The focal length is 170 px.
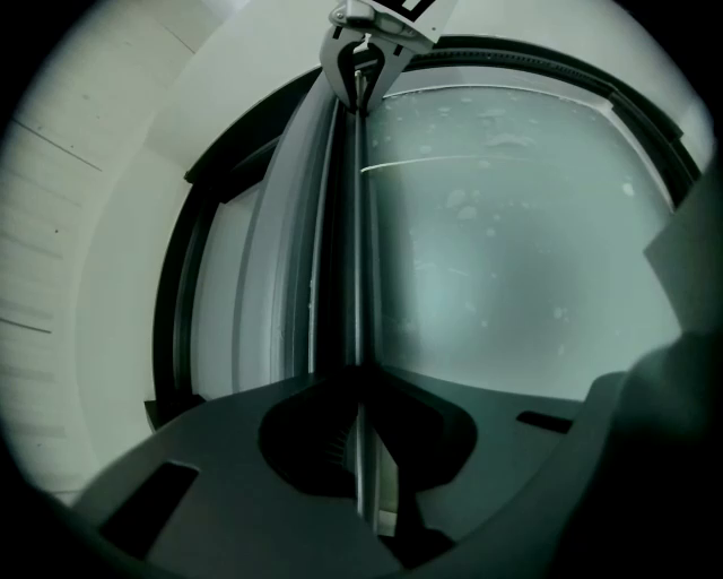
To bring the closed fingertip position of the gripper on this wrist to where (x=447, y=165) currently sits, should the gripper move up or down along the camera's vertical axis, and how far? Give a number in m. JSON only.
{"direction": "up", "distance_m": 0.210}

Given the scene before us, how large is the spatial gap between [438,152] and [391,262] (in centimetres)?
17.8

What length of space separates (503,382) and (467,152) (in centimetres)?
27.9

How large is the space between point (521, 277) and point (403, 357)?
0.142 m

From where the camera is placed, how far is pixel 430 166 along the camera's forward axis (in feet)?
0.616

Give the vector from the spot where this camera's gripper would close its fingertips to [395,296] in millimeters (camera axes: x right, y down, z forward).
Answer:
(25, -43, 60)

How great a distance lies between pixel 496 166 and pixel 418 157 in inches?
4.14

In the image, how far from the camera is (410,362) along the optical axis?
15.2 cm

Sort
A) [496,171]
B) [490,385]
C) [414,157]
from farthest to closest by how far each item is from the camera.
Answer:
[414,157]
[496,171]
[490,385]

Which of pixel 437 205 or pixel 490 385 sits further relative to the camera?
pixel 437 205

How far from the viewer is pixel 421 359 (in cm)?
15.0

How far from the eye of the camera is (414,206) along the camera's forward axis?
0.184m

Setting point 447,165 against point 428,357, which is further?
point 447,165

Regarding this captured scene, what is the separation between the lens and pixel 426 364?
0.147 m

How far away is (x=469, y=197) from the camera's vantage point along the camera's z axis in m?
0.164

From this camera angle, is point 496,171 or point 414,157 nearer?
point 496,171

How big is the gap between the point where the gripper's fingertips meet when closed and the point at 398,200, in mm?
181

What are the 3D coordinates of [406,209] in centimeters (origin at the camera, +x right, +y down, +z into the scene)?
(5.1, -9.0, 18.6)

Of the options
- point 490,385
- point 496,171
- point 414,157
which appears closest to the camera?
point 490,385

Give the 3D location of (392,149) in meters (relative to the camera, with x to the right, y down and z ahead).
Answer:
(0.045, -0.205, 0.214)

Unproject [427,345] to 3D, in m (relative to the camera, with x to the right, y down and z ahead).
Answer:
(0.061, 0.055, 0.150)

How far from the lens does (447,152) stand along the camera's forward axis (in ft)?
0.605

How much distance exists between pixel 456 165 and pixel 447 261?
0.137 metres

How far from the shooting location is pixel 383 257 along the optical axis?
18.3 cm

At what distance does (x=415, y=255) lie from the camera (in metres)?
0.173

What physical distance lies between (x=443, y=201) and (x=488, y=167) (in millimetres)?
88
